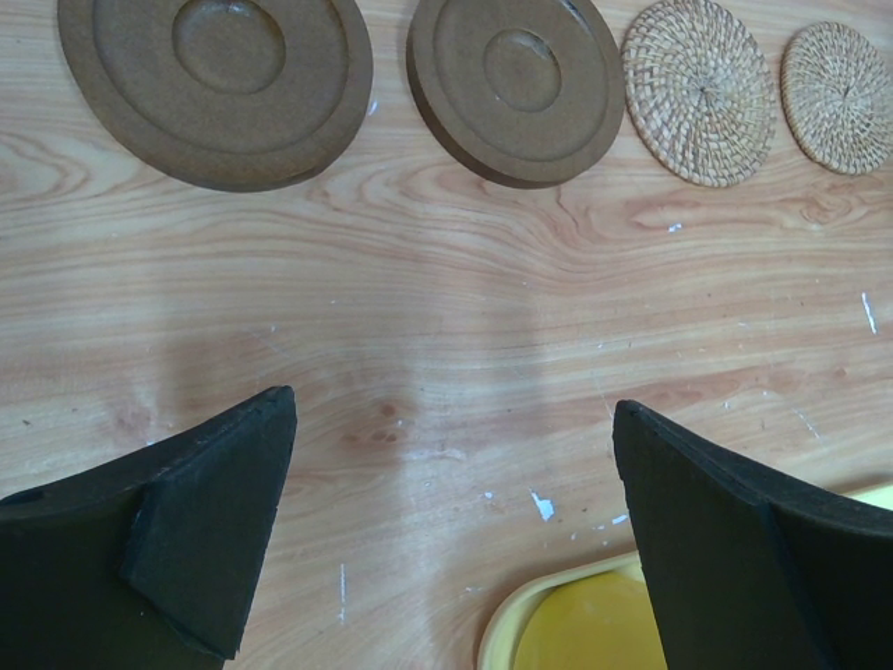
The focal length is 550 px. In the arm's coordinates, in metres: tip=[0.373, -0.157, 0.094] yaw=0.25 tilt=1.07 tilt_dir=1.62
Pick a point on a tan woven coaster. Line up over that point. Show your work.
Tan woven coaster: at (699, 80)
Going straight down, the gripper lands at: (387, 412)
Gap right in the picture ≈ 0.161 m
Gap up in the picture ≈ 0.184 m
Picture right, in the arm's axes = (cos(yaw), sin(yaw)) = (cos(0.25), sin(0.25)) = (0.969, 0.247)
Picture up, in the arm's axes = (-sin(yaw), cos(yaw)) = (-0.247, 0.969)
Move = gap right × picture right + gap up × picture up = 0.161 × (0.969, 0.247) + 0.184 × (-0.247, 0.969) = (0.111, 0.218) m
Target = tip + move = (0.373, -0.157) + (0.111, 0.218) = (0.484, 0.061) m
Distance to move = √(0.111² + 0.218²) = 0.245 m
Lined up before the move (within 0.02 m)? 0.245 ≥ 0.02, so no
